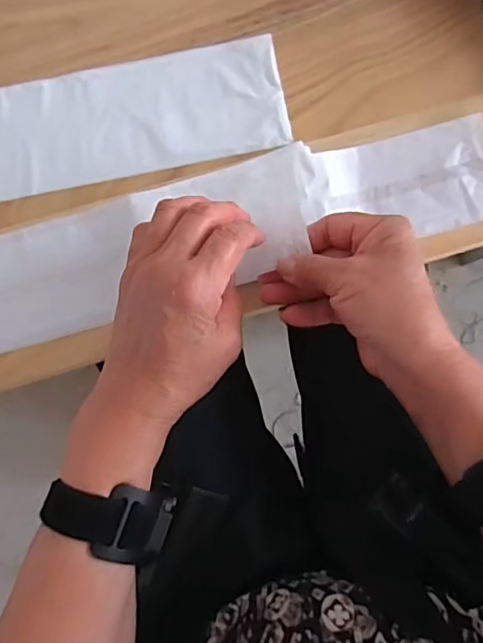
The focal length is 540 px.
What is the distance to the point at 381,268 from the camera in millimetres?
283

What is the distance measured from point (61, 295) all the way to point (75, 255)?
0.030 metres

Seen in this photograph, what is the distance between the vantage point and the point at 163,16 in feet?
1.294

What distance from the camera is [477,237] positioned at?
1.198ft

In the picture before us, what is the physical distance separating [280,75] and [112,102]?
0.123m

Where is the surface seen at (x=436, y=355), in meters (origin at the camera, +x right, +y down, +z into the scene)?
(0.098, 0.015, 0.267)

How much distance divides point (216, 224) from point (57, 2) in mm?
242

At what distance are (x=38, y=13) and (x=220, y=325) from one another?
0.961ft

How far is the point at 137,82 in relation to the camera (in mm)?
384

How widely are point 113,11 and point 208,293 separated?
26.2 centimetres

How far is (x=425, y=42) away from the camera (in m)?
0.375

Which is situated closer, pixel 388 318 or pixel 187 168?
pixel 388 318

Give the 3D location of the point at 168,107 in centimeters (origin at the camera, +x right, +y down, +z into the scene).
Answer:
(-5.1, -15.7, 38.3)

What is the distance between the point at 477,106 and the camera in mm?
366

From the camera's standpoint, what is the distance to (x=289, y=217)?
0.339m

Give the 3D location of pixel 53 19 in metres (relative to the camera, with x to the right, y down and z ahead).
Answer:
(-0.141, -0.232, 0.401)

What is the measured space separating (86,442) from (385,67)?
1.056 ft

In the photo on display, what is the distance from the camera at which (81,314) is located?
14.91 inches

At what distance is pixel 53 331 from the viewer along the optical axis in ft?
1.253
